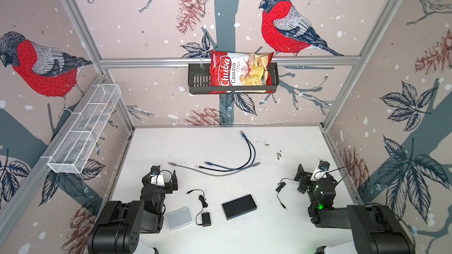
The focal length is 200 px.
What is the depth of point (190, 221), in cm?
85.1
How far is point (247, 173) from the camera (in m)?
1.024
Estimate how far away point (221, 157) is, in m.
1.094
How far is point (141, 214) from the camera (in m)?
0.517
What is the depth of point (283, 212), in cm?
90.6
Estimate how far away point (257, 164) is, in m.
1.063
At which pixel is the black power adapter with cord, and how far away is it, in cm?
(205, 216), 86.6 cm
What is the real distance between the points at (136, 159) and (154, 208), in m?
0.458
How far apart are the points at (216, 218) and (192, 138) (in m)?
0.493
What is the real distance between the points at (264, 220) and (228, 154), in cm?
38.1
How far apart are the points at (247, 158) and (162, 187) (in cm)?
47.5
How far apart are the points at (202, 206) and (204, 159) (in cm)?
25.8
